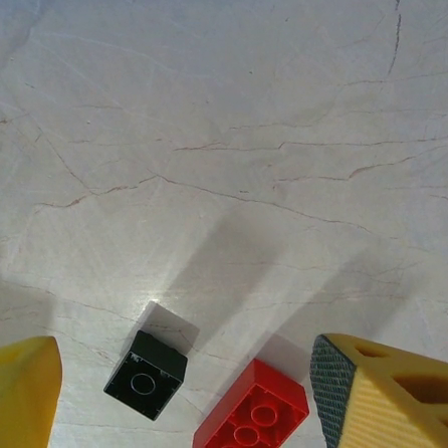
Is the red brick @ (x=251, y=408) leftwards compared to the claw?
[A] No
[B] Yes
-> A
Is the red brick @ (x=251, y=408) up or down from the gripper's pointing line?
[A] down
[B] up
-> A
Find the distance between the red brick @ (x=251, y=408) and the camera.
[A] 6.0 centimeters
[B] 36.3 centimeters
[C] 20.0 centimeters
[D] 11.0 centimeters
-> C
